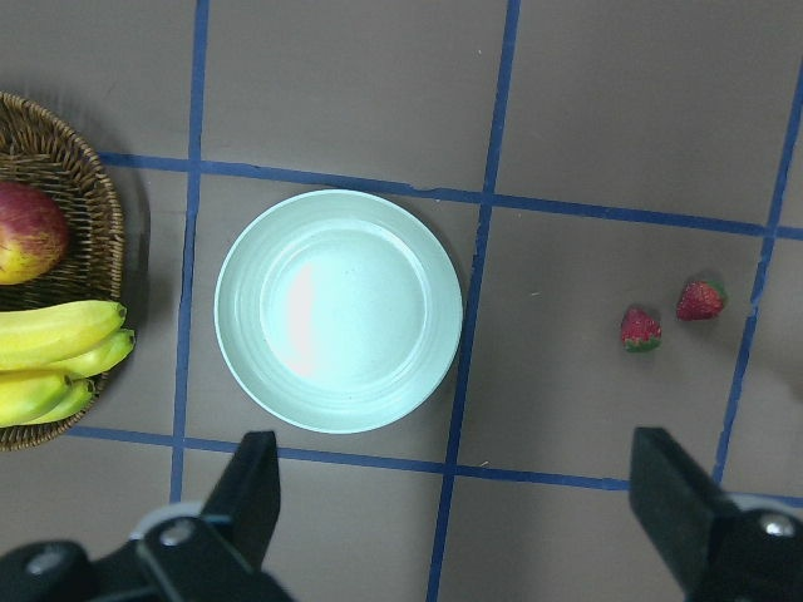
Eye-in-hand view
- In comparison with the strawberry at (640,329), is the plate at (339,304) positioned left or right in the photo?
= left
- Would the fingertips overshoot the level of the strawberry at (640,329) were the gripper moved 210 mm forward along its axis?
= Nope.
